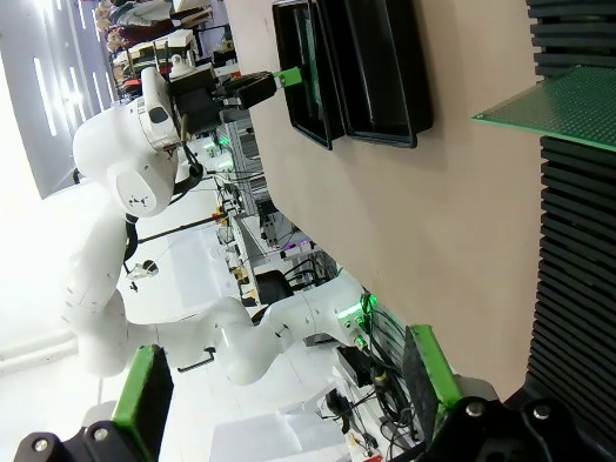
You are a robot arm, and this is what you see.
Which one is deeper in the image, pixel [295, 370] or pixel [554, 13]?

pixel [295, 370]

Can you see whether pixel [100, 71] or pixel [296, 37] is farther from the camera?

pixel [100, 71]

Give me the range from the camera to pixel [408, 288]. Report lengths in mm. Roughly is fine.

~491 mm

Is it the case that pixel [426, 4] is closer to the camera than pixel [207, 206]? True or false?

true

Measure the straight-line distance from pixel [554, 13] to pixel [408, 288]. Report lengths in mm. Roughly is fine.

~366 mm

